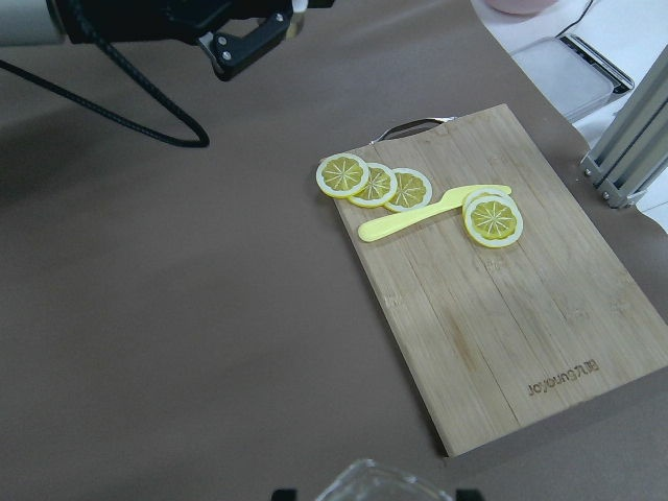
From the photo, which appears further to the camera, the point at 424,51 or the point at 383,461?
the point at 424,51

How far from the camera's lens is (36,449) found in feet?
1.355

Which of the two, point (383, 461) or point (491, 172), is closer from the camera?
point (383, 461)

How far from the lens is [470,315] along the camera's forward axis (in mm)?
452

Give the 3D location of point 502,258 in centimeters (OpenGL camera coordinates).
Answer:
(16.6, -0.9, -48.0)

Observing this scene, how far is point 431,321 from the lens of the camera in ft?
1.474

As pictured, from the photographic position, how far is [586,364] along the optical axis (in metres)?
0.430

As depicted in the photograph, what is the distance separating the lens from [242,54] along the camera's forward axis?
357 mm

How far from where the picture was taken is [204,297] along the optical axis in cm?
47.9

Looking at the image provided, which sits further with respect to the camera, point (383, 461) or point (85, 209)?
point (85, 209)

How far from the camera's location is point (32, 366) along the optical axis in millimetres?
447

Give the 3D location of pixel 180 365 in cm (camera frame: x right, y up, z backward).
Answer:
(-14.4, -10.9, -44.7)

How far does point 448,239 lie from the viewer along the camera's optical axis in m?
0.489

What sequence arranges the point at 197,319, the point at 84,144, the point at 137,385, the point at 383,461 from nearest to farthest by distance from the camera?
the point at 383,461 < the point at 137,385 < the point at 197,319 < the point at 84,144

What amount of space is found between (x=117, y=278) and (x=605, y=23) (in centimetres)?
87.3

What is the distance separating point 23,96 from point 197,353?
0.424m

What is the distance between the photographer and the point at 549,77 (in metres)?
0.714

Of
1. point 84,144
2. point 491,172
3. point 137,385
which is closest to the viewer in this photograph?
point 137,385

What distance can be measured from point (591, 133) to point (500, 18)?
0.271 metres

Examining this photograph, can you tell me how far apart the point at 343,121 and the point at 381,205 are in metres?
0.143

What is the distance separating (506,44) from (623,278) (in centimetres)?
49.4

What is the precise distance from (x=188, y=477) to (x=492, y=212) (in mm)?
375

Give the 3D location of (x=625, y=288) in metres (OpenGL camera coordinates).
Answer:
(0.280, -0.038, -0.464)
